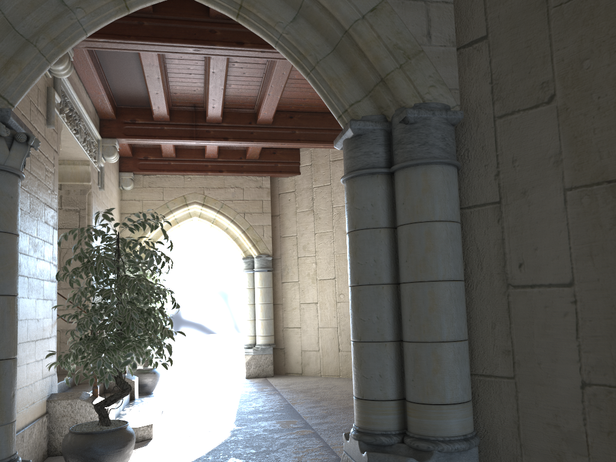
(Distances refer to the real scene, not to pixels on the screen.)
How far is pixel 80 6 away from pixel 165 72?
10.8 ft

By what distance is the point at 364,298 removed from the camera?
2.19 m

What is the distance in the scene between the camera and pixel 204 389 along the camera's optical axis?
6664 millimetres

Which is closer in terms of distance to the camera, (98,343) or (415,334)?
(415,334)

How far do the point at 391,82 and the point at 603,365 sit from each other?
1296mm

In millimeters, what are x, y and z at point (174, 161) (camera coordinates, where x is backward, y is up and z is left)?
(-7553, 1337, 1897)

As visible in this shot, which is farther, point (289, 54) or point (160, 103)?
point (160, 103)

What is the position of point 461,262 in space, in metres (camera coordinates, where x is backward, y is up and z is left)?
(-2.10, -0.03, -0.60)

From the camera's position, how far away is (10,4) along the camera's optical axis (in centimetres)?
193

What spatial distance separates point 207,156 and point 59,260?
9.32 ft

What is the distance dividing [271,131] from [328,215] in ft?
5.59

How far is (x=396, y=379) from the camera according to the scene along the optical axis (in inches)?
84.2

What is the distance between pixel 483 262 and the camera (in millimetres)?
2141

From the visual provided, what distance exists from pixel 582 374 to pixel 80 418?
330 cm

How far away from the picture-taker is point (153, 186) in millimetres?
7598

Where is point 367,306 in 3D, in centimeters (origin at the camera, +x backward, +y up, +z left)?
(-218, -21, -24)

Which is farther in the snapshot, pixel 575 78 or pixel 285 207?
pixel 285 207

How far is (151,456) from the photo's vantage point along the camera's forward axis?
11.9ft

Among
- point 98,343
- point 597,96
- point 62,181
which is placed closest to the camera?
point 597,96

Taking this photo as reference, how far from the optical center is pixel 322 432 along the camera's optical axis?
414 cm

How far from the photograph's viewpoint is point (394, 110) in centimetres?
219

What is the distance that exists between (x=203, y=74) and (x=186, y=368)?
551cm

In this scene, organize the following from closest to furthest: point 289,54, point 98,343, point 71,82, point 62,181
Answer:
point 289,54
point 98,343
point 71,82
point 62,181
